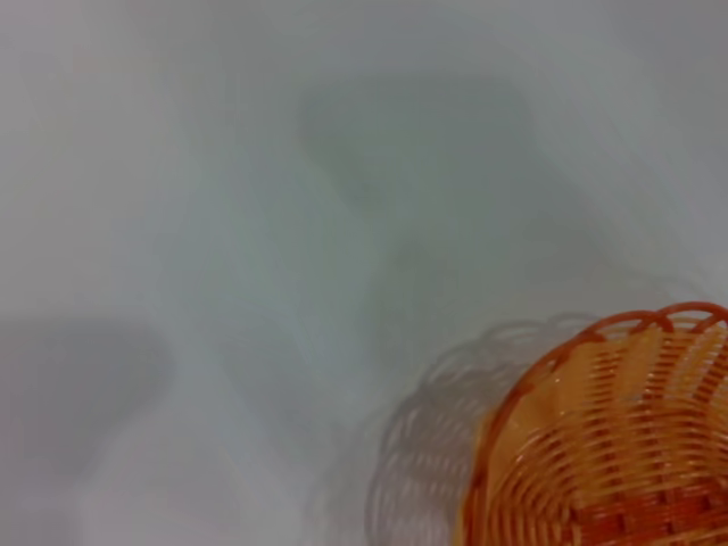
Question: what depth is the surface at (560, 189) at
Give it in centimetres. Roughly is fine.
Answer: 31 centimetres.

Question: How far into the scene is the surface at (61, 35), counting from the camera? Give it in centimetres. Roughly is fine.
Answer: 25 centimetres.

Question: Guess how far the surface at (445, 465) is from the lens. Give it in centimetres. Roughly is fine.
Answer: 25 centimetres.

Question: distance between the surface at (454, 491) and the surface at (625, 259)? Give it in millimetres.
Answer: 137 millimetres.

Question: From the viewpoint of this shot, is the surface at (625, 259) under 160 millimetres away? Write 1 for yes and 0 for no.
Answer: 0

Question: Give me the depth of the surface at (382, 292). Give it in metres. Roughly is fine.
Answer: 0.27 metres.

